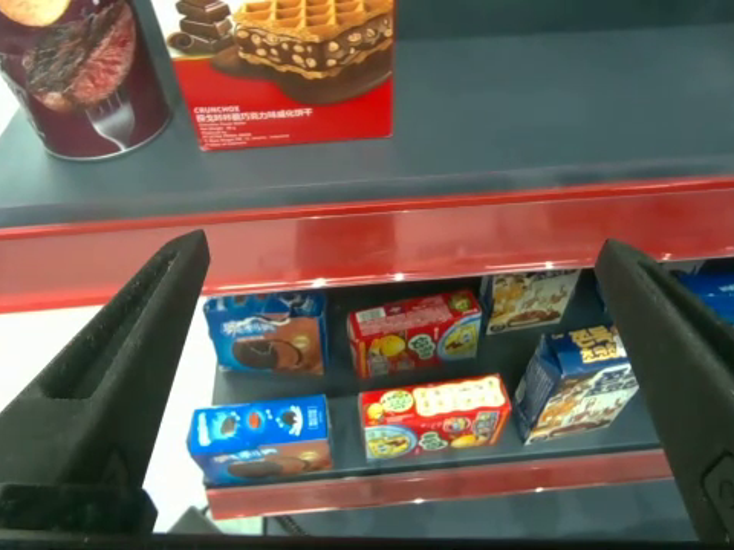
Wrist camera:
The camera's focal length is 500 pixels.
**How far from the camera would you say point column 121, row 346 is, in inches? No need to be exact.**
3 in

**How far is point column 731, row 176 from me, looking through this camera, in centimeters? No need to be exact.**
22 cm

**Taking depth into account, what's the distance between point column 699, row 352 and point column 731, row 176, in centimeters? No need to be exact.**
17 cm

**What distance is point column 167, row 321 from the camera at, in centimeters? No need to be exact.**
10 cm

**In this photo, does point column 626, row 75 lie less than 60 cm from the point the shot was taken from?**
yes

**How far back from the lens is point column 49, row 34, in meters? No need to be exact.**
0.18 m

